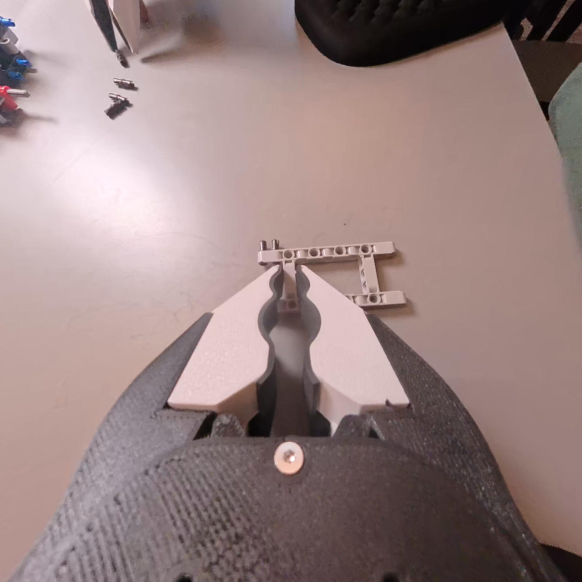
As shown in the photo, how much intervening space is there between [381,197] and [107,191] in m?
0.20

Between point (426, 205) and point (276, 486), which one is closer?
point (276, 486)

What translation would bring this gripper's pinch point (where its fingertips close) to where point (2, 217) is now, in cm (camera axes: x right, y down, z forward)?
(-21.0, -3.9, 2.5)

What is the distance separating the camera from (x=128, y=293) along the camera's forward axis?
0.519 ft

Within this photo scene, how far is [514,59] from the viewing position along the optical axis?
203 mm

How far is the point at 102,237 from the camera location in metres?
0.17

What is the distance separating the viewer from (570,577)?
0.333ft

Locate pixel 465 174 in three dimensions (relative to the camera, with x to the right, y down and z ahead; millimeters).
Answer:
(125, -83, 174)

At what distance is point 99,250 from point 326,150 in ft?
0.58

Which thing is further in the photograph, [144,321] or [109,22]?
[109,22]

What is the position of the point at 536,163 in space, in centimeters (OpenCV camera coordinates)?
(17.5, -9.1, 17.4)

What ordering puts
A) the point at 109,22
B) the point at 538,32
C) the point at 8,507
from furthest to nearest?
1. the point at 538,32
2. the point at 109,22
3. the point at 8,507

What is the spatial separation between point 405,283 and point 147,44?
0.31 metres

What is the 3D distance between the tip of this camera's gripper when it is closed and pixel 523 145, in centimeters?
19.5

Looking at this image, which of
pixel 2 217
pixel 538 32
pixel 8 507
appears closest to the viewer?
pixel 8 507

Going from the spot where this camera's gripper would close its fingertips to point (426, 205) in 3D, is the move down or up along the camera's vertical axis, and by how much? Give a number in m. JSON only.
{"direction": "up", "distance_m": 0.045}

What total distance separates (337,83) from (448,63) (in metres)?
0.10

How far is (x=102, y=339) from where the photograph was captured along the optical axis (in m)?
0.15

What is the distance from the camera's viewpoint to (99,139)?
195 mm

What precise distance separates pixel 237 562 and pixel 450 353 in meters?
0.14

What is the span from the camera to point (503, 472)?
0.406 ft

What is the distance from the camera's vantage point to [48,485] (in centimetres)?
12.9

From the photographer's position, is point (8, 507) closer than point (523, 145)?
Yes

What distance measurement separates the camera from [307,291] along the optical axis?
11.0 cm

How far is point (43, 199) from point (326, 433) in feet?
0.83

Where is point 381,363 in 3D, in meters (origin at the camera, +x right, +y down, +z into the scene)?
(0.028, 0.023, 0.075)

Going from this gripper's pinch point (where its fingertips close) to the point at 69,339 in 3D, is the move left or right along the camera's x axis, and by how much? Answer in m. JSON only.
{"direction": "left", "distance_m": 0.136}
